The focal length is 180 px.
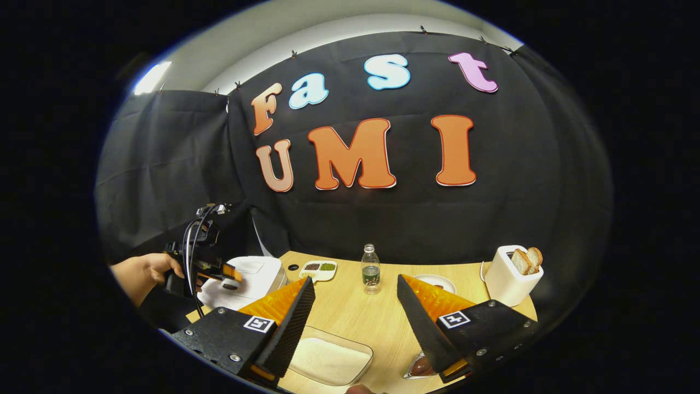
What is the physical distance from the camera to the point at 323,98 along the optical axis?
2.183 ft

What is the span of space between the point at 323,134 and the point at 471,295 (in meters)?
0.938

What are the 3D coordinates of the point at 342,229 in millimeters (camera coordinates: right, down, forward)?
(-44, 154, 841)

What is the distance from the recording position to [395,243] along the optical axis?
0.762m

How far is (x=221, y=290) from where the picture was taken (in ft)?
1.233

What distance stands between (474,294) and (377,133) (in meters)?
0.782

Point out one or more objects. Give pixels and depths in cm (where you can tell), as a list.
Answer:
- toaster [511,276]
- cooker [246,276]
- small glass dish [421,368]
- bench [355,311]: 47.4 cm

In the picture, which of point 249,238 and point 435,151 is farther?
point 249,238

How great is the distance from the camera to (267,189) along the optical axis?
0.953 meters

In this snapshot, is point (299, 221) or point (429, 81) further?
point (299, 221)

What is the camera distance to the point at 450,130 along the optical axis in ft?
1.803

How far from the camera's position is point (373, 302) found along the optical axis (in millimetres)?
513

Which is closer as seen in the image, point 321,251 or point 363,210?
point 363,210

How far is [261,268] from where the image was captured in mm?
521

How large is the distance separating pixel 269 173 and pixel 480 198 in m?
1.046

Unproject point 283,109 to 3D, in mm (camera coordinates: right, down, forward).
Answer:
(-355, -543, 752)

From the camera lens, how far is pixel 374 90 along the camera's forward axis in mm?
594

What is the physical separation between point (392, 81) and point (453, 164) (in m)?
0.462
